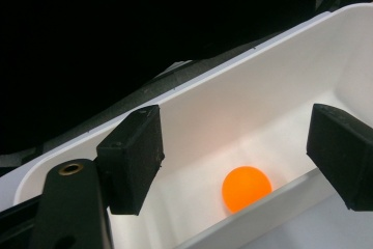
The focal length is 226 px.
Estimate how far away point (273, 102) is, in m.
0.216
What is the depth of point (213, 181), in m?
0.227
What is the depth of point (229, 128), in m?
0.215
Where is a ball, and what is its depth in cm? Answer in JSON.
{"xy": [247, 189], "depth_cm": 20.7}
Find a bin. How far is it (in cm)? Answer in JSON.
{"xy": [290, 99], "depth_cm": 22.3}
